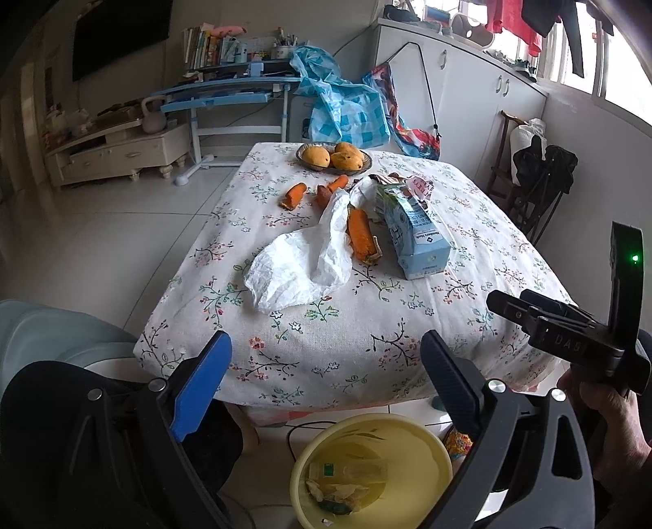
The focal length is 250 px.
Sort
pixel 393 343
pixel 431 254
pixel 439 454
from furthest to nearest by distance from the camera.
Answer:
pixel 439 454 > pixel 431 254 > pixel 393 343

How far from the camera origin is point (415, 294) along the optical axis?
0.769ft

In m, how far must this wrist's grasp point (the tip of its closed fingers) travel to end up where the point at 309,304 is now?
0.08

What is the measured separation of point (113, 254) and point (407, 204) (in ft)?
3.77

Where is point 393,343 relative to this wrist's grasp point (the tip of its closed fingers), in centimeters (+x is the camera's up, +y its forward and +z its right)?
(-2.9, 6.1, 5.6)

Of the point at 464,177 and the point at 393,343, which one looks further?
the point at 464,177

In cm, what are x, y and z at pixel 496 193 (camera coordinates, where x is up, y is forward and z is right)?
(46.4, 132.1, 112.8)

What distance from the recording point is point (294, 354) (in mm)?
184

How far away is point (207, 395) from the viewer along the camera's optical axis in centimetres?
8.0

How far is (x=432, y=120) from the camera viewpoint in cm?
115.3

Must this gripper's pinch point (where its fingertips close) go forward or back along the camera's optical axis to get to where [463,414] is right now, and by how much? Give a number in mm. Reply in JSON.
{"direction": "back", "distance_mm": 66}

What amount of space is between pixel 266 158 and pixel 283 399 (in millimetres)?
418

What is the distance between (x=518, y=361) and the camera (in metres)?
0.23

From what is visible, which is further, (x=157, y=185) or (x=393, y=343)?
(x=157, y=185)

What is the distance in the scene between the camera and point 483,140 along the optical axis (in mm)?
1187

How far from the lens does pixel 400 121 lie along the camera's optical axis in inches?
45.25

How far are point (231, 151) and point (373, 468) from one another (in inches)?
70.70

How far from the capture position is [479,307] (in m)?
0.23

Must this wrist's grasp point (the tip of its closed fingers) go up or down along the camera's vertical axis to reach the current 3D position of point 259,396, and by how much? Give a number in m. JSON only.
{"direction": "down", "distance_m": 0.087}

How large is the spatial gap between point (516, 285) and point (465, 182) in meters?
0.33

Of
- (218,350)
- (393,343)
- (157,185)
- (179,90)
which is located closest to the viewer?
(218,350)

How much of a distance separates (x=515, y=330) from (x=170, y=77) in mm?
2062

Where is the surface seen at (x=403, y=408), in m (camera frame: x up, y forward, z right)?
(-0.353, 0.521, 0.192)

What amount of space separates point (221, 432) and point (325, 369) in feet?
0.74

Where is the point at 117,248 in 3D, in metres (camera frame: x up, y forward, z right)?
(0.074, 0.833, -0.919)

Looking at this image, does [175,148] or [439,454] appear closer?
[439,454]

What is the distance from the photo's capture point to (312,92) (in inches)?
40.75
